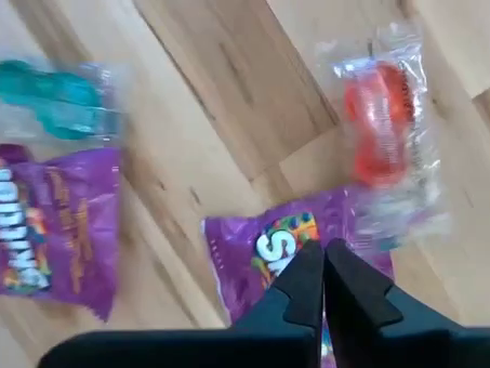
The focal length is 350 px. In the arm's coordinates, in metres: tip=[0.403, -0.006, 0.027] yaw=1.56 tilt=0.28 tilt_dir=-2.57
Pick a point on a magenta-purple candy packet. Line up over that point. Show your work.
Magenta-purple candy packet: at (39, 211)
Spot straight below the gripper: (328, 233)
Error right in the image ~ -0.122 m
Error up in the image ~ 0.007 m
Image right, in the arm's axes = (cos(yaw), sin(yaw)) = (cos(1.56), sin(1.56)) = (0.011, 1.000)
Image up, in the arm's axes = (-sin(yaw), cos(yaw)) = (-1.000, 0.011)
Move = error right * image right + error up * image up = -0.122 * (0.011, 1.000) + 0.007 * (-1.000, 0.011) = (-0.008, -0.122) m
Target = tip + move = (0.403, -0.006) + (-0.008, -0.122) = (0.395, -0.128) m
Distance to move = sqrt((-0.008)**2 + (-0.122)**2) = 0.122 m
Already lined up (within 0.02 m)? 0.122 >= 0.02, so no
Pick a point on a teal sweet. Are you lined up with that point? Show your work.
Teal sweet: at (55, 93)
Spot straight below the gripper: (328, 233)
Error right in the image ~ -0.112 m
Error up in the image ~ 0.055 m
Image right, in the arm's axes = (cos(yaw), sin(yaw)) = (cos(1.56), sin(1.56)) = (0.011, 1.000)
Image up, in the arm's axes = (-sin(yaw), cos(yaw)) = (-1.000, 0.011)
Move = error right * image right + error up * image up = -0.112 * (0.011, 1.000) + 0.055 * (-1.000, 0.011) = (-0.056, -0.111) m
Target = tip + move = (0.403, -0.006) + (-0.056, -0.111) = (0.347, -0.117) m
Distance to move = sqrt((-0.056)**2 + (-0.111)**2) = 0.124 m
Lined up (within 0.02 m)? 0.124 >= 0.02, so no
